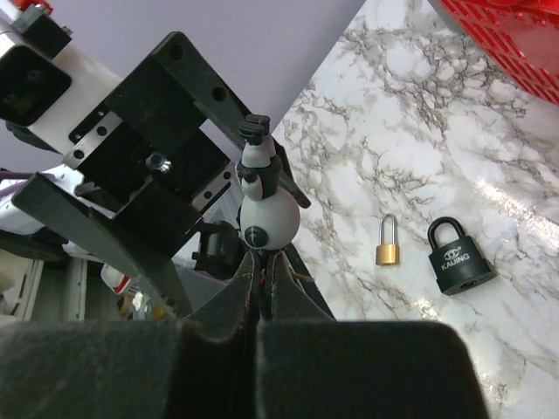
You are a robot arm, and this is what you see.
1. How wide is the black padlock @ (460, 266) from the gripper's point of view? Use cm.
Close to 5.1 centimeters.
2. Which is closer to where the photo was taken from, the small brass padlock @ (387, 250) or the black padlock @ (460, 266)?
Going with the black padlock.
3. Okay, and how long is the black padlock @ (460, 266)? Use cm.
I make the black padlock @ (460, 266) about 8.8 centimeters.
